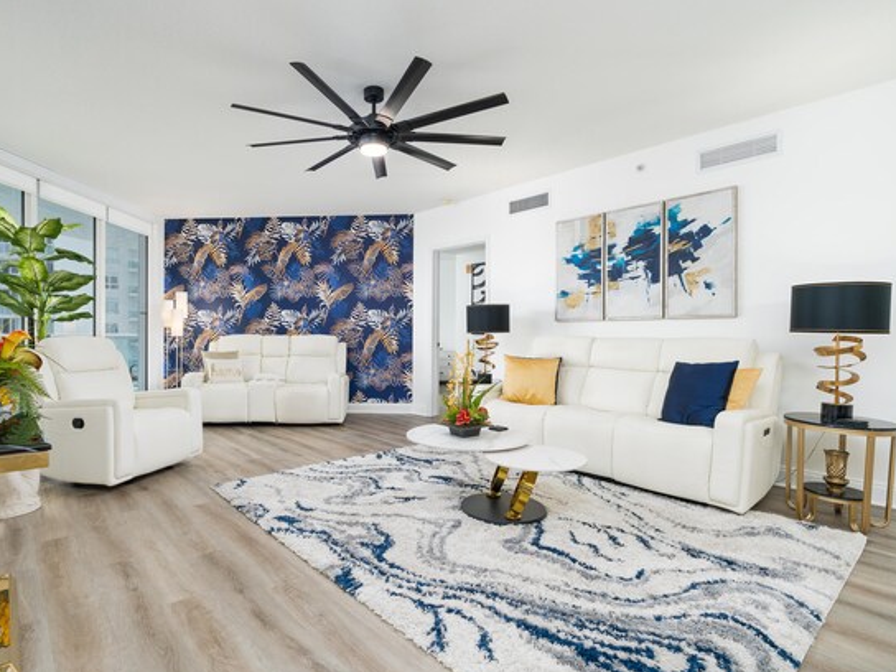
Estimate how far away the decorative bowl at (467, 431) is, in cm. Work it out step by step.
Edges: (448, 426), (482, 427)
True span ≈ 20.4 cm
Apparent span = √((482 - 448)² + (427 - 426)²) = 34 px
Focal length ≈ 480 px
Depth = focal length · true span / apparent span = 480 · 20.4 / 34 = 288.0 cm
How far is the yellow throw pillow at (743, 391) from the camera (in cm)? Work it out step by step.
Edges: (750, 367), (735, 410)
True span ≈ 29.1 cm
Apparent span = √((750 - 735)² + (410 - 367)²) = 46 px
Depth = focal length · true span / apparent span = 480 · 29.1 / 46 = 303.7 cm
